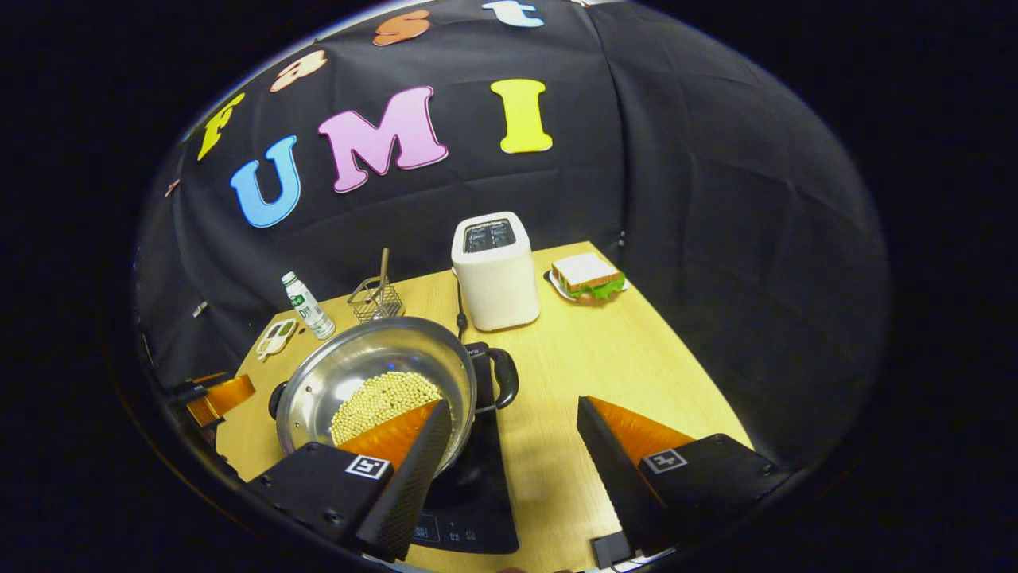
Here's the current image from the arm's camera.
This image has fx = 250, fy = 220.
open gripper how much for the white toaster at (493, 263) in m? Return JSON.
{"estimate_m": 0.118}
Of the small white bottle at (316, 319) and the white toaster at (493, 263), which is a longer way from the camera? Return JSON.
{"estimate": "small white bottle"}
